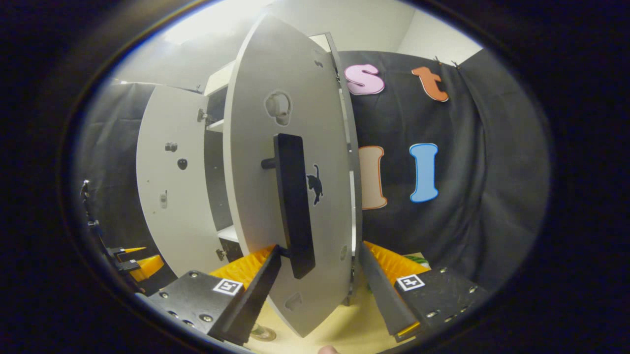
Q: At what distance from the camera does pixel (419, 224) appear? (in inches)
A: Roughly 23.9 inches
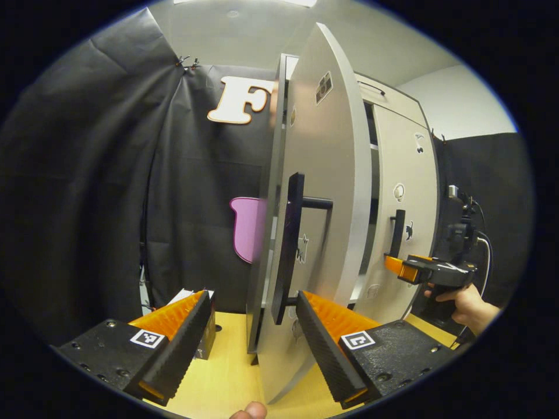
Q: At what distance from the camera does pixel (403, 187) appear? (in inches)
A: Roughly 15.5 inches
